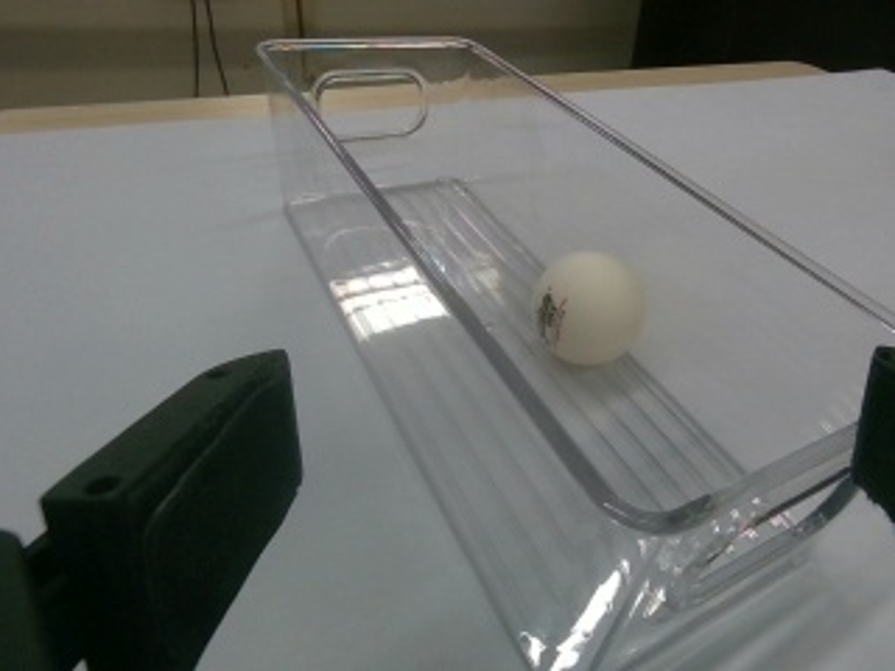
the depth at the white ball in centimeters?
20.1
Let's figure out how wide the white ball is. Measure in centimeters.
3.7
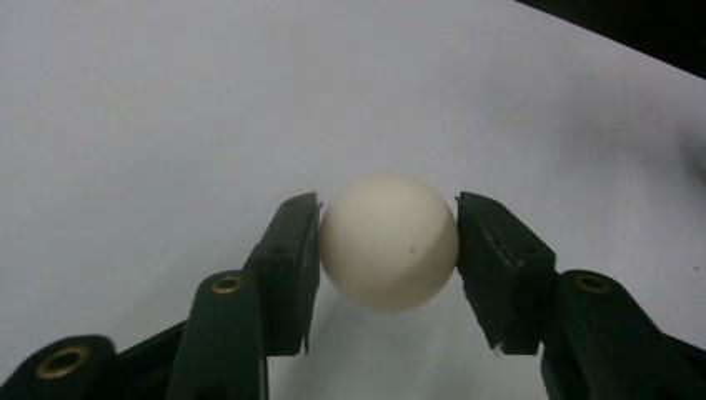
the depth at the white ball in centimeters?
7.5
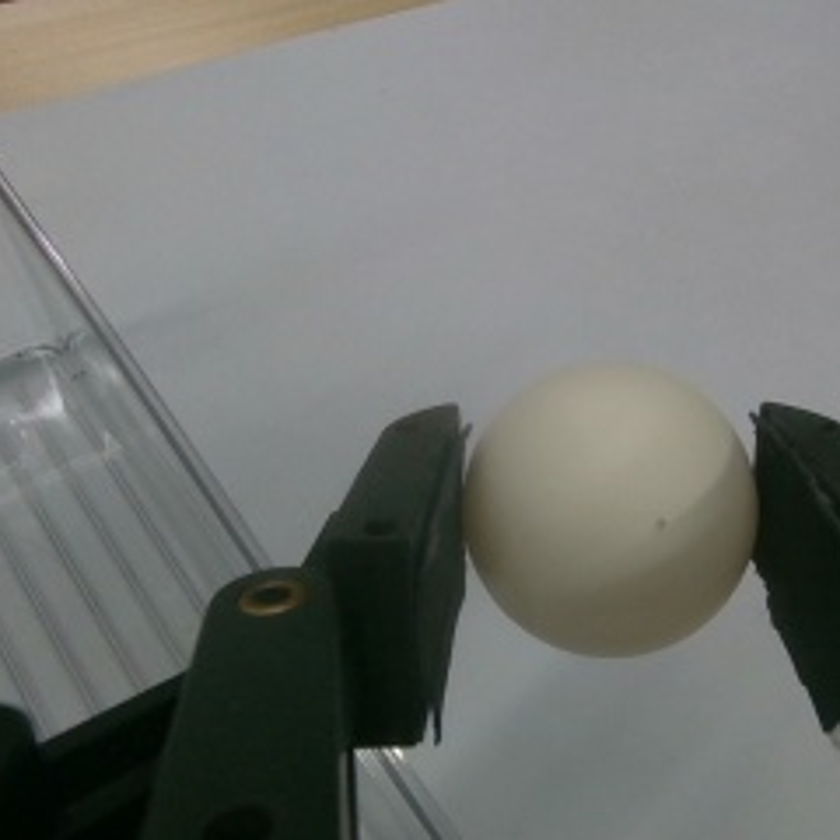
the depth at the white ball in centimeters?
8.5
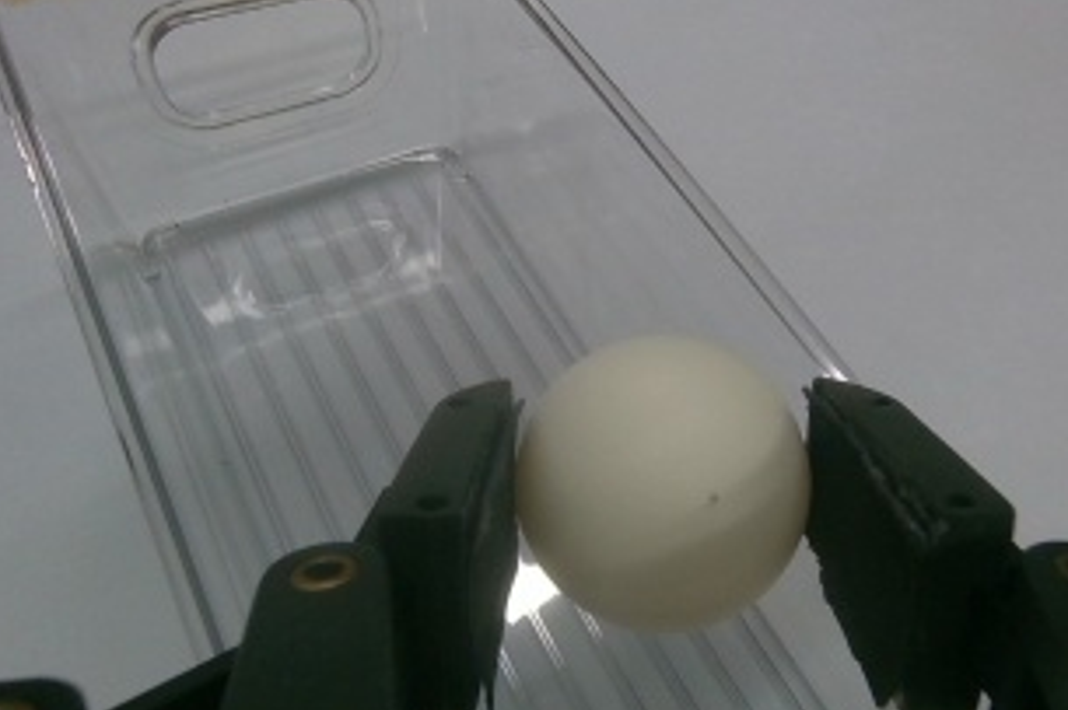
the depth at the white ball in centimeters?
8.4
